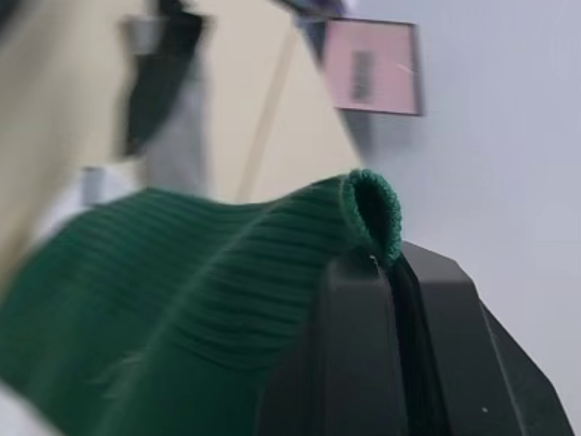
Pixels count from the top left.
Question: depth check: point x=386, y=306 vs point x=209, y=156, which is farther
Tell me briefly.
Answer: The farther one is point x=209, y=156.

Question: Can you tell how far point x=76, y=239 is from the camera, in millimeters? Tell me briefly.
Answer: It's roughly 199 mm from the lens.

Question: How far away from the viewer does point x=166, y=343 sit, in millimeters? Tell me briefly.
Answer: That's 120 mm.

